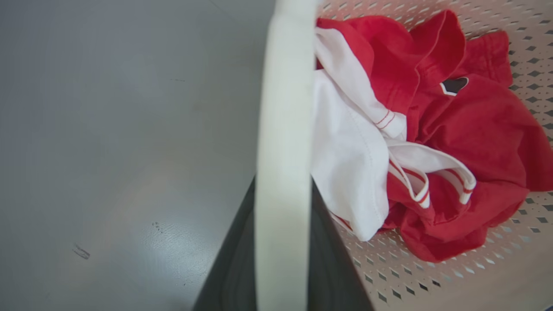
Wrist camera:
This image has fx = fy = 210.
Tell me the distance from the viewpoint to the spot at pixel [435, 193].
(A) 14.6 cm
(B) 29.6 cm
(A) 14.6 cm
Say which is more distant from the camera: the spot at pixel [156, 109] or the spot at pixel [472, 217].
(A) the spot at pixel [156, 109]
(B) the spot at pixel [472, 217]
(A) the spot at pixel [156, 109]
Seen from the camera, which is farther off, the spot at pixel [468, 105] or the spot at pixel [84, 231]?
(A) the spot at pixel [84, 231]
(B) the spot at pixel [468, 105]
(A) the spot at pixel [84, 231]
